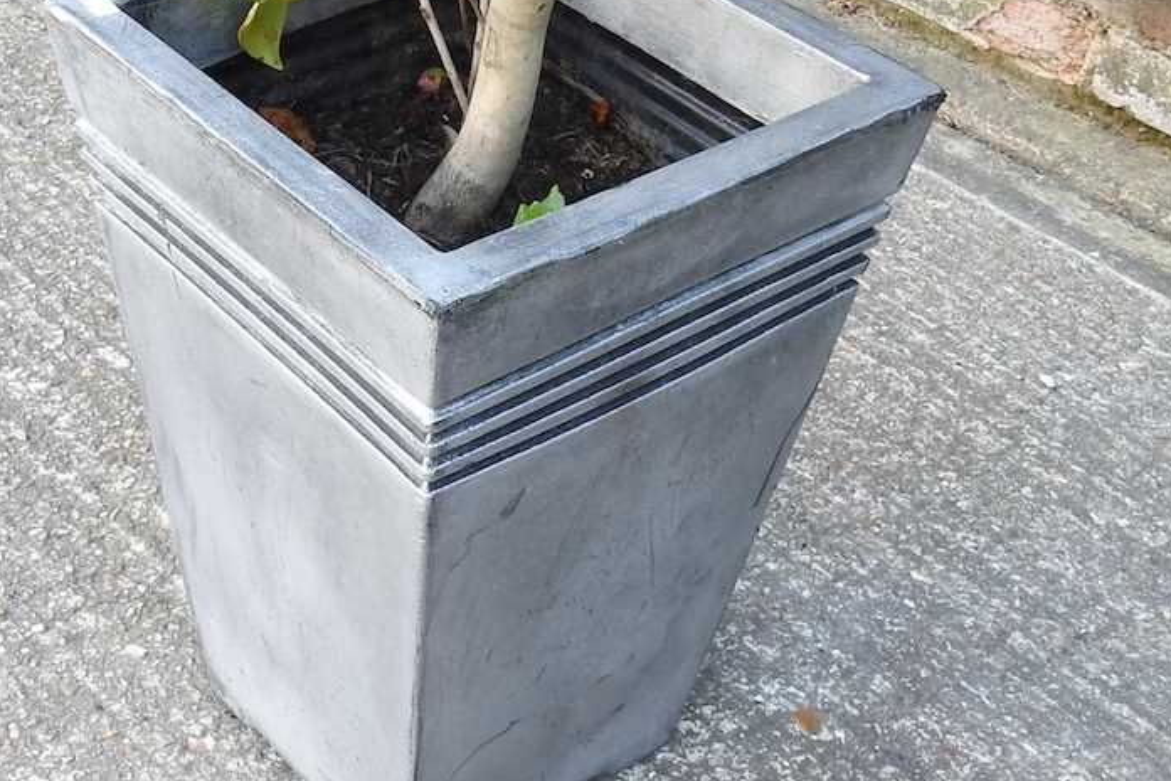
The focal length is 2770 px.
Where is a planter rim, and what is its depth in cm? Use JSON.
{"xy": [532, 236], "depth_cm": 122.2}
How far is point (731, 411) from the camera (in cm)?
138.3
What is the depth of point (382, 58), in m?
1.509
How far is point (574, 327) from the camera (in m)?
1.249
